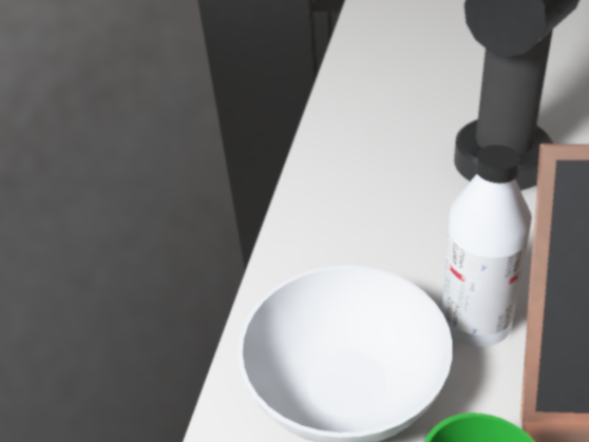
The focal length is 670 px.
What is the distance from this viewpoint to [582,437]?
0.480 m

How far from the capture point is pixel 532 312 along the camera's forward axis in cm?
46.5

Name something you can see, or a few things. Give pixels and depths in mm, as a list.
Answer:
- bowl (345,354): 564 mm
- bottle (486,250): 492 mm

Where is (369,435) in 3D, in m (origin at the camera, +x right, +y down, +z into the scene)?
(0.050, 0.142, 0.451)

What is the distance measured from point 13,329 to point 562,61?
80.9 centimetres

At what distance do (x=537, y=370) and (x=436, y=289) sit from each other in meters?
0.150

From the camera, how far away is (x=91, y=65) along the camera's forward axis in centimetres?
98.0

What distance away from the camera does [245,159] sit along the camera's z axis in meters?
2.435

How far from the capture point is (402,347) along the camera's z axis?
553 mm

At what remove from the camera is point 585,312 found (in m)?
0.459

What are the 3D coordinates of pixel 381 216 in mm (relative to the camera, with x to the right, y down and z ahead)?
(91, -4, 699)

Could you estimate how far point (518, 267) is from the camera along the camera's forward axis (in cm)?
51.2

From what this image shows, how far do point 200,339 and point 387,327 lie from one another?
103.6cm

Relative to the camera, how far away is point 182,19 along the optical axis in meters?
1.289

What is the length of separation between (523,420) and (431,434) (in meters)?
0.112
